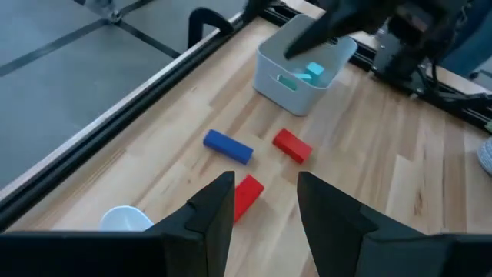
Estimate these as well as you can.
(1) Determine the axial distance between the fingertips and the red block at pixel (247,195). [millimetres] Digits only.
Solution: 188
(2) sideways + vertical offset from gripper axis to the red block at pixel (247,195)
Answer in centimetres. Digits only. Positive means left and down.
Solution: (1.1, 12.3)
